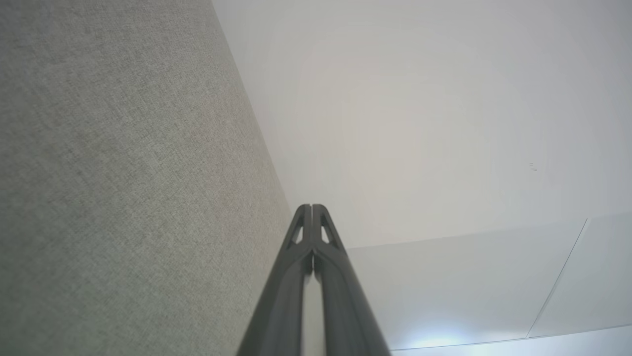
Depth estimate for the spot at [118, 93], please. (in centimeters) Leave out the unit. 15.2
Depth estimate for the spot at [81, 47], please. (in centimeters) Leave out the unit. 13.3
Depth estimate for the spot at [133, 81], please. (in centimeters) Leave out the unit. 16.5
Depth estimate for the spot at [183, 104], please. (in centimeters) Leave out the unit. 21.3
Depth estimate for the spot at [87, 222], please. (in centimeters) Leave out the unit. 12.5
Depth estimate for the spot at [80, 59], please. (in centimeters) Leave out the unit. 13.1
